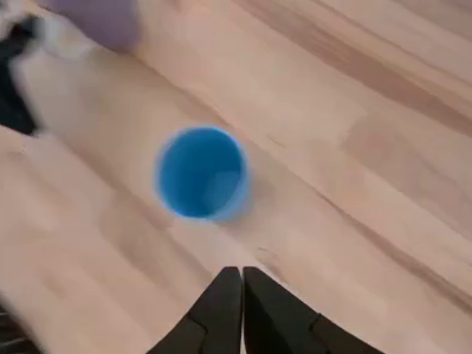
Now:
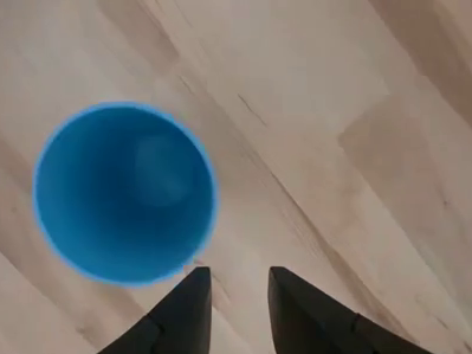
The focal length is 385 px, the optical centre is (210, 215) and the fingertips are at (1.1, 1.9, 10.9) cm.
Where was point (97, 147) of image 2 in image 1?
[187, 173]
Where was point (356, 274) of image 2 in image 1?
[383, 236]
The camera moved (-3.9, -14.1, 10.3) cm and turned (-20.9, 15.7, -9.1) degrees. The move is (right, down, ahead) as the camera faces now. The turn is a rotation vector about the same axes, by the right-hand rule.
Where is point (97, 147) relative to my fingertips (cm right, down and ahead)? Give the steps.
Same point in image 1: (187, 173)
Lens distortion: small
Corrected for the turn = (187, 173) rotated by (20.9, -15.7, 9.1) degrees = (87, -3)
Parallax in y = -3 - 147 = -150 px
Pixels from centre = -3 - 215 = -218 px
Depth = (focal length × move down - pixels from centre × move ahead) / parallax = (385 × (-14.1) - (-218) × 10.3) / (-150) = (-5428.5 - (-2245.4)) / (-150) = -3183.1 / (-150) = 21.2 cm
Right of the camera = (x - centre x) × depth / focal length = (97 - 210) × 21.2 / 385 = -6.2 cm
Down from the camera = (y - centre y) × depth / focal length = (147 - 215) × 21.2 / 385 = -3.7 cm
Offset = (right, down, depth) - fingertips = (-6.2, -3.7, 21.2) - (1.1, 1.9, 10.9) = (-7.3, -5.6, 10.3) cm
Between the fingers? no
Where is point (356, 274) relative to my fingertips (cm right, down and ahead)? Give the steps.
Same point in image 1: (383, 236)
Lens distortion: small
Corrected for the turn = (383, 236) rotated by (20.9, -15.7, 9.1) degrees = (277, 114)
Parallax in y = 114 - 274 = -160 px
Pixels from centre = 114 - 215 = -101 px
Depth = (focal length × move down - pixels from centre × move ahead) / parallax = (385 × (-14.1) - (-101) × 10.3) / (-160) = (-5428.5 - (-1040.3)) / (-160) = -4388.2 / (-160) = 27.4 cm
Right of the camera = (x - centre x) × depth / focal length = (356 - 210) × 27.4 / 385 = 10.4 cm
Down from the camera = (y - centre y) × depth / focal length = (274 - 215) × 27.4 / 385 = 4.2 cm
Offset = (right, down, depth) - fingertips = (10.4, 4.2, 27.4) - (1.1, 1.9, 10.9) = (9.3, 2.3, 16.5) cm
Between the fingers? no
